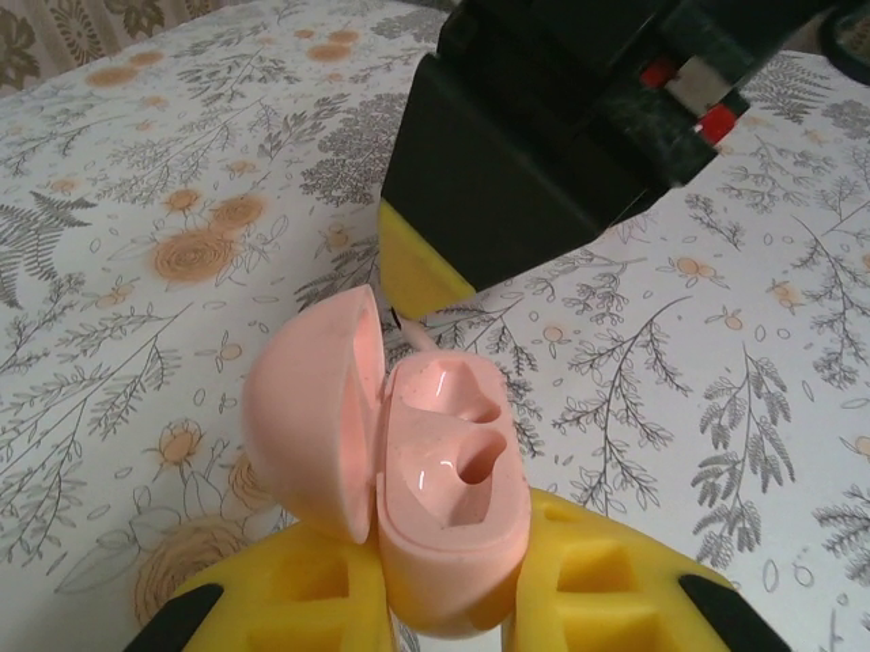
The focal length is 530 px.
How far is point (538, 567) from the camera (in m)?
0.065
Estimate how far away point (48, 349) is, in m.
0.240
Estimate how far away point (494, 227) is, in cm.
12.6
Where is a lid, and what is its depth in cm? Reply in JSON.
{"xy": [313, 397], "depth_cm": 6.3}
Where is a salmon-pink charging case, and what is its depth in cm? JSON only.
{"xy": [415, 448], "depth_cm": 7.7}
